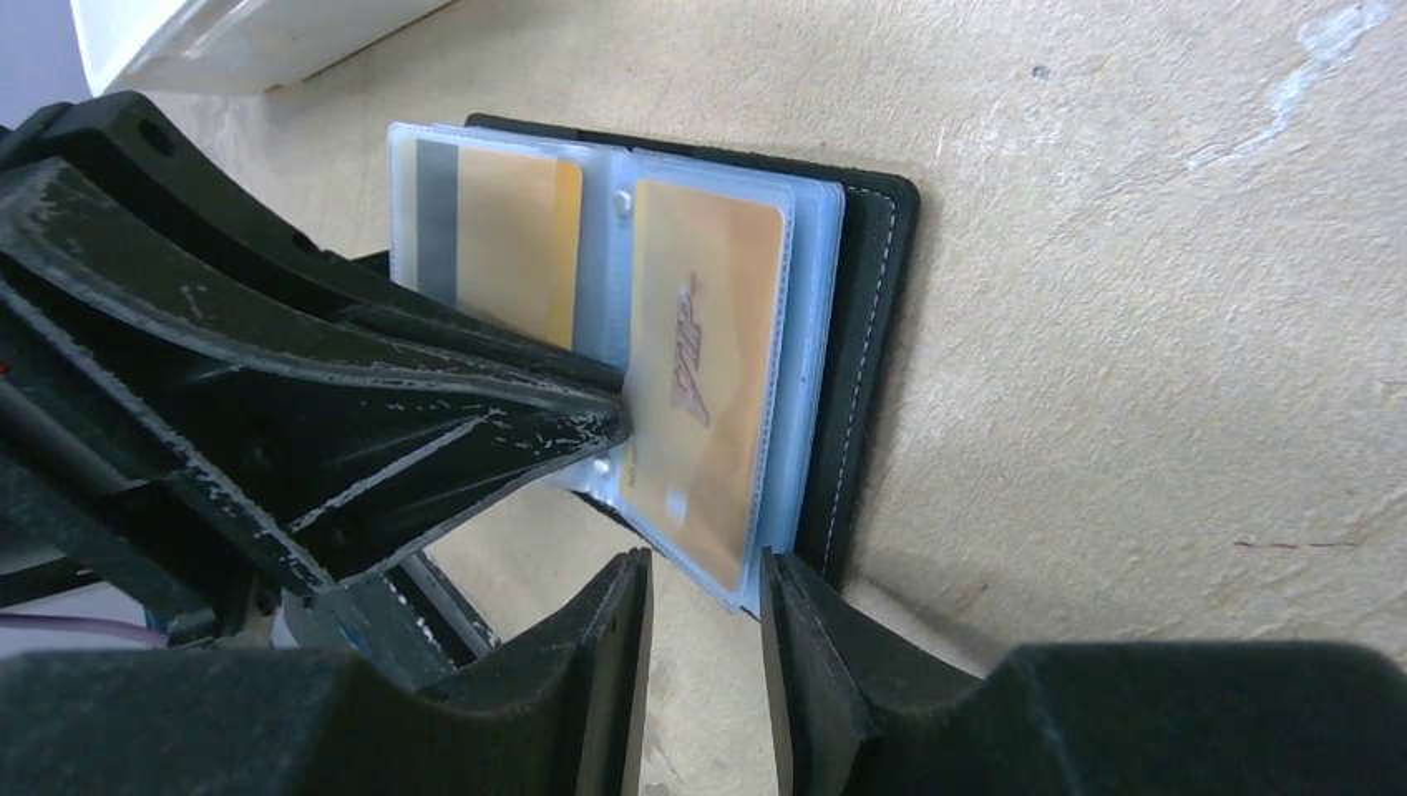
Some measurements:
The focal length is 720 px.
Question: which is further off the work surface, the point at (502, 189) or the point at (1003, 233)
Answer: the point at (502, 189)

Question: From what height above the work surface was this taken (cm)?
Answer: 12.7 centimeters

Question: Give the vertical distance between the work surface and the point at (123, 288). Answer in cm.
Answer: 10.6 centimeters

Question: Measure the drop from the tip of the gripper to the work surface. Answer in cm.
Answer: 2.6 centimeters

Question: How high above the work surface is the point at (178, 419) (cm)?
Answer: 10.0 centimeters

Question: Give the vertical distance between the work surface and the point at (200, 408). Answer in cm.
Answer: 9.6 centimeters

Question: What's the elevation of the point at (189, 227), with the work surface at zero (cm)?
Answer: 9.1 centimeters

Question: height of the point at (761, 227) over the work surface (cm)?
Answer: 1.6 centimeters

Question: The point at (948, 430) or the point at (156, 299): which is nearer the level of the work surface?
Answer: the point at (948, 430)

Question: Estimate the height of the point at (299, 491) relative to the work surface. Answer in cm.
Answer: 8.0 centimeters

